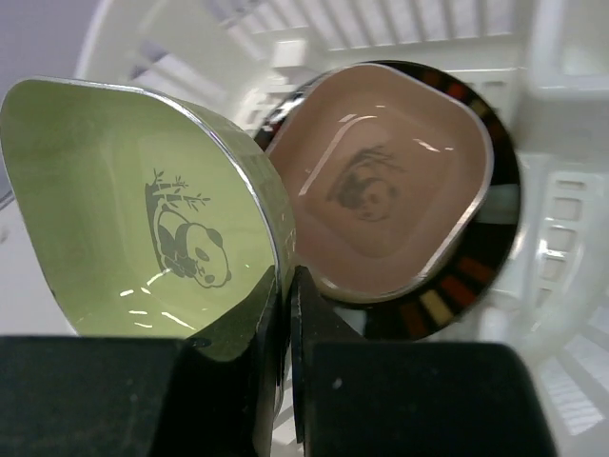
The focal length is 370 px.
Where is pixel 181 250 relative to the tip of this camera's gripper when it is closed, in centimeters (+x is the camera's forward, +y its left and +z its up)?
(3.6, 5.5, 0.8)

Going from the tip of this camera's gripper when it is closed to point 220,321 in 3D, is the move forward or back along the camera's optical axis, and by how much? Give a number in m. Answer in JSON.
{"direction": "back", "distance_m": 0.060}

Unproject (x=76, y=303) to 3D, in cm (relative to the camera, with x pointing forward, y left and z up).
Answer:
(18.2, 11.3, -3.4)

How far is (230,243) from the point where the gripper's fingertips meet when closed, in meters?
0.038

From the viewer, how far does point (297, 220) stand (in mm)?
290

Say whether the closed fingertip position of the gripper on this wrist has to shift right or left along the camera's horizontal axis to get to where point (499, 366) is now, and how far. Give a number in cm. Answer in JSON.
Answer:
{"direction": "right", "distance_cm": 2.3}

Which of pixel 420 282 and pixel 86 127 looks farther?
pixel 420 282

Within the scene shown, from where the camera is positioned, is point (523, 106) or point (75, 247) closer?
point (75, 247)

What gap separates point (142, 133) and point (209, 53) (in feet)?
0.754

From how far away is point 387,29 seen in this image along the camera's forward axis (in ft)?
0.971

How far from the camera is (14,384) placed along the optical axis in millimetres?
32

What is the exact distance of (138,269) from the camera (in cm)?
19.5

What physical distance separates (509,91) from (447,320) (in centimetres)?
18.3

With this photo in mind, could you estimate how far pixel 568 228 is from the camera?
25.7 cm

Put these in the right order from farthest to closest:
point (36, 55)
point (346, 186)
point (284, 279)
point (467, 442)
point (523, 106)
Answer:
point (36, 55) → point (346, 186) → point (523, 106) → point (284, 279) → point (467, 442)

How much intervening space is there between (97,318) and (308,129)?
195 mm

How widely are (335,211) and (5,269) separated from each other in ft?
2.116

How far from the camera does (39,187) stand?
6.64 inches

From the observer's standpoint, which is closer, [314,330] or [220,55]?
[314,330]

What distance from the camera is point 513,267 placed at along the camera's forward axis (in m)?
0.251

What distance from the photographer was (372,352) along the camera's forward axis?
0.033 metres

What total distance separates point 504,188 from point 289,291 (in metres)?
0.191

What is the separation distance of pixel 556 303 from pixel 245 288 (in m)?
0.218

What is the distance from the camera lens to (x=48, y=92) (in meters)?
0.142

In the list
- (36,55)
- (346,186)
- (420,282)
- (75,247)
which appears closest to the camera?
(75,247)

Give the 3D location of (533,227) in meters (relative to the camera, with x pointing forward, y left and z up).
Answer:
(0.260, -0.161, 0.005)

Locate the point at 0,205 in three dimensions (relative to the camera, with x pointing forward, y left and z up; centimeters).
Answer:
(67.4, 55.7, 5.3)
